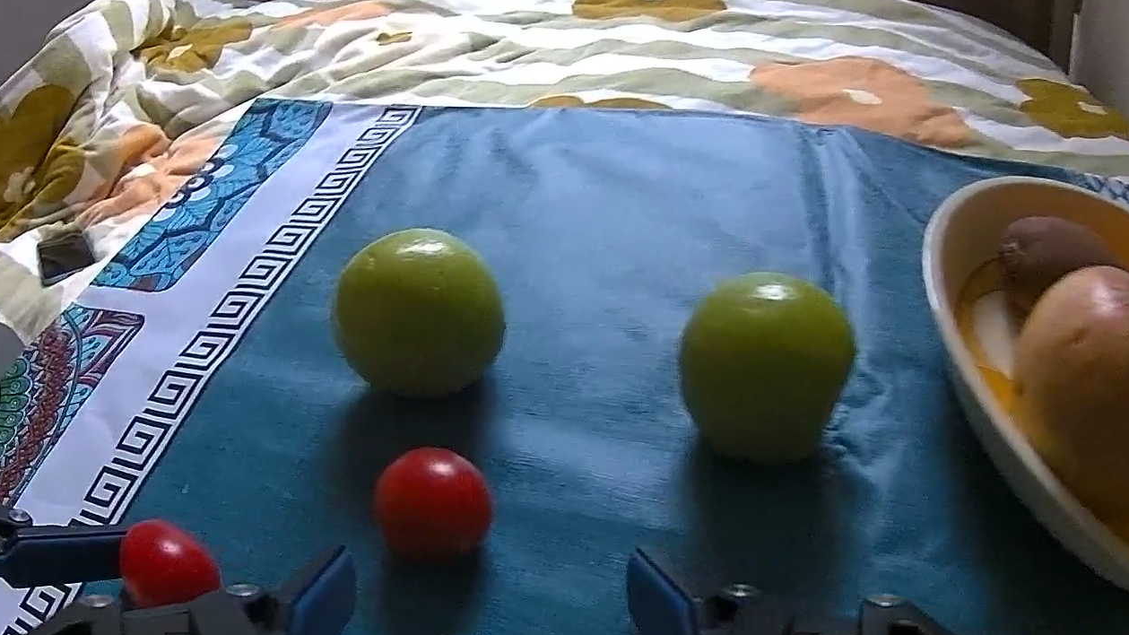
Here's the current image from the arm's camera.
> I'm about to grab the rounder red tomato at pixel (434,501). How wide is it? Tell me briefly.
I'd put it at 3.2 cm.
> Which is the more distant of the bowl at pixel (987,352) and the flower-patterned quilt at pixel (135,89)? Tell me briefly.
The flower-patterned quilt lies farther out.
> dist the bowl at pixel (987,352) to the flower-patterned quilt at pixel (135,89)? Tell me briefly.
Estimated: 118.3 cm.
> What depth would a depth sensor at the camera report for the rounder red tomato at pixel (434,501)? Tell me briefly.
That's 17.3 cm.
